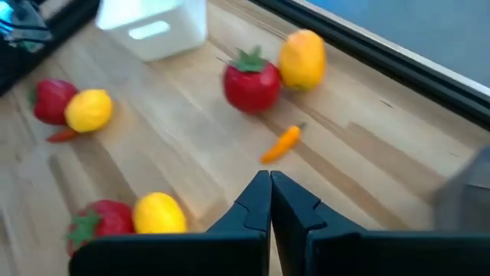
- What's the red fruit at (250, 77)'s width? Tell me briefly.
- My estimate is 6.4 cm.
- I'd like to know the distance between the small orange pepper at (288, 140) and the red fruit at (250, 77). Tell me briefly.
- Just about 8.1 cm.
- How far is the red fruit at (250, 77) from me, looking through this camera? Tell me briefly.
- Looks like 26.5 cm.
